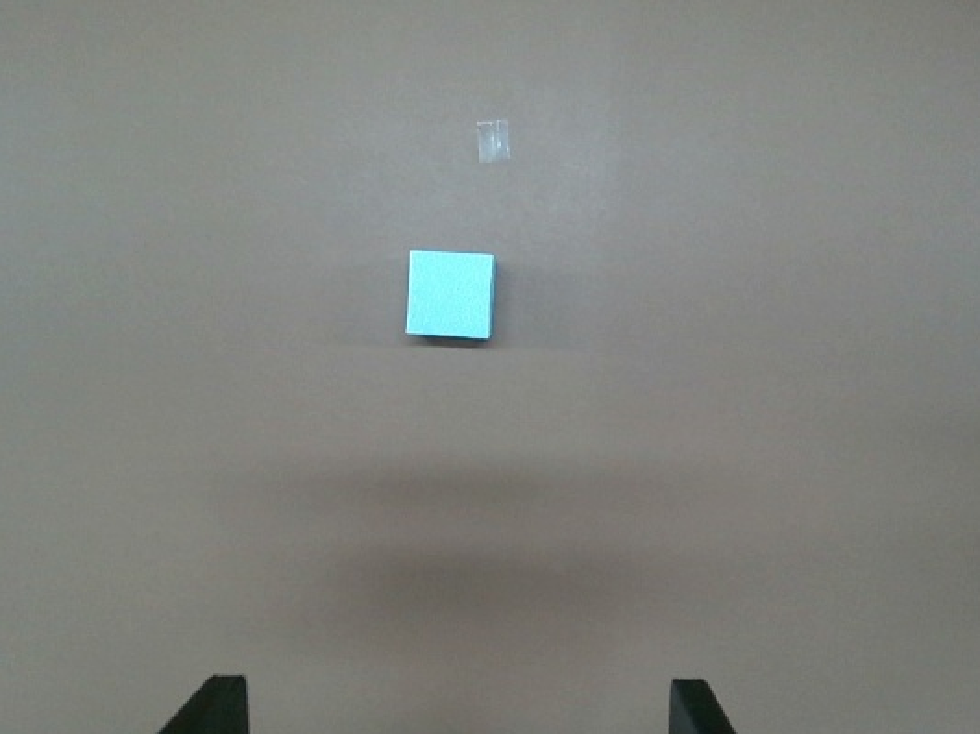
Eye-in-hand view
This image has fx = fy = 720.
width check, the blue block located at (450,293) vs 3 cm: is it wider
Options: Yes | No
Yes
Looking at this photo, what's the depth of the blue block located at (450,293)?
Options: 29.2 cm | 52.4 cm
52.4 cm
